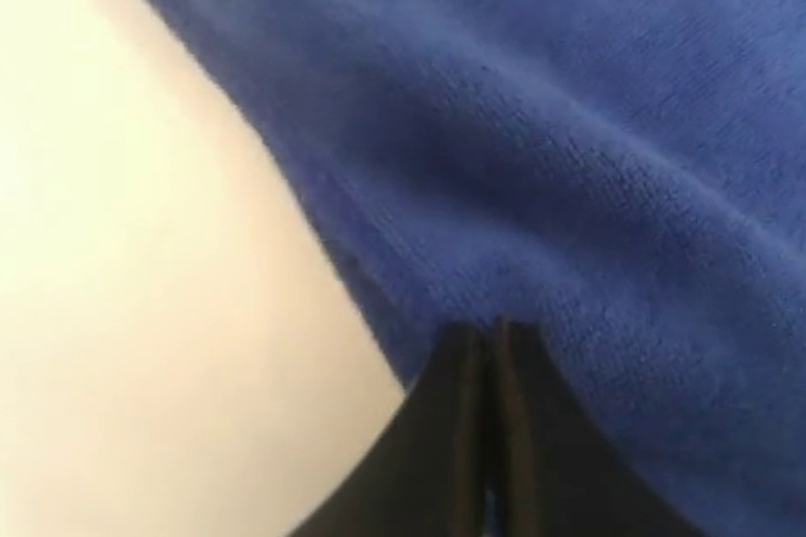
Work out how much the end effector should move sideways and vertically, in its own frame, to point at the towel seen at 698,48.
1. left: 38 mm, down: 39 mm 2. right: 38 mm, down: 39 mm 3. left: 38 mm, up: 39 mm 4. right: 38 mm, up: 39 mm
4
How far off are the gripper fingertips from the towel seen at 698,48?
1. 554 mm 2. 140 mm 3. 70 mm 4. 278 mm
3
